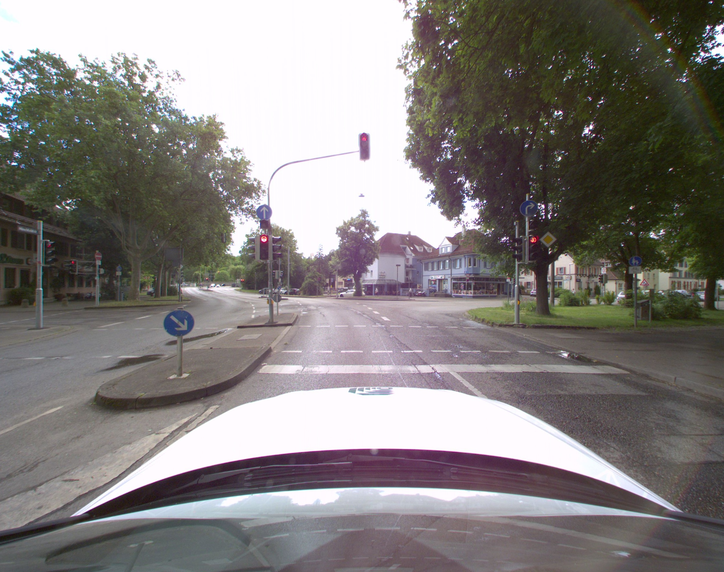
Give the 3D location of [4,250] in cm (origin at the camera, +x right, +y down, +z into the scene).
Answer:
(-2770, -255, 2067)

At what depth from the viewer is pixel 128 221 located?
24554 mm

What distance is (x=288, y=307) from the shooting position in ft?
67.2

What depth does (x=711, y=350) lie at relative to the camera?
677 centimetres

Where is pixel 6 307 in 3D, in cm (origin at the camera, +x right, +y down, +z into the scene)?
(-2588, 167, 1946)

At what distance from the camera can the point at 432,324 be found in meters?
10.9

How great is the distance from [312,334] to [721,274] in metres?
25.2

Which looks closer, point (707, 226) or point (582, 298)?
point (707, 226)

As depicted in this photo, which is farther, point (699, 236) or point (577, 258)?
point (577, 258)

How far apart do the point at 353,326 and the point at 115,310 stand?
61.3ft

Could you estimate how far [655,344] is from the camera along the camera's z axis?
7.45 meters

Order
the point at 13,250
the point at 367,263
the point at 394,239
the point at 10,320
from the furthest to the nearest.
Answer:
the point at 394,239, the point at 367,263, the point at 13,250, the point at 10,320

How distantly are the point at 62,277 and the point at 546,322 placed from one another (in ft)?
139

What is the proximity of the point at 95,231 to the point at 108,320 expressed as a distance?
19.8 metres

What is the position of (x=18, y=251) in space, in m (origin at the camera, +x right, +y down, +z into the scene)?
(-28.34, -2.63, 22.02)

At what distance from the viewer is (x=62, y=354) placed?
255 inches

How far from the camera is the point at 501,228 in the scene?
46.4ft

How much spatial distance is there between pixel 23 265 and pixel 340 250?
2825 centimetres

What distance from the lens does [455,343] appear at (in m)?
7.31

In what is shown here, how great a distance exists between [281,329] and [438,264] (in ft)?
146

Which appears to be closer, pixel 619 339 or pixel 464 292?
pixel 619 339

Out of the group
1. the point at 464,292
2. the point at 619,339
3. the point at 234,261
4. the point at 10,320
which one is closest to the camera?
the point at 619,339

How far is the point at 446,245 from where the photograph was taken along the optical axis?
49.1 metres
